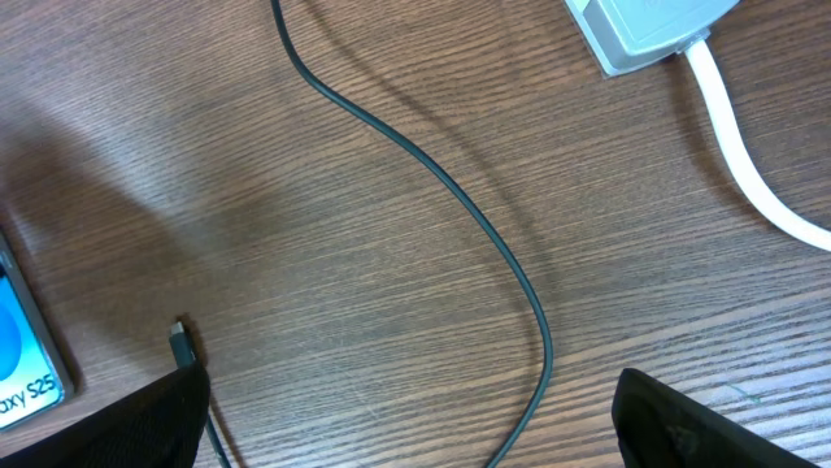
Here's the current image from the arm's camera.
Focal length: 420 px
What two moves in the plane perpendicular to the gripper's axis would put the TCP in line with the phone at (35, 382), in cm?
Go 20.7 cm to the left and 9.9 cm down.

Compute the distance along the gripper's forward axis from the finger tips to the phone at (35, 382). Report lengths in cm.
Around 10.1 cm forward.

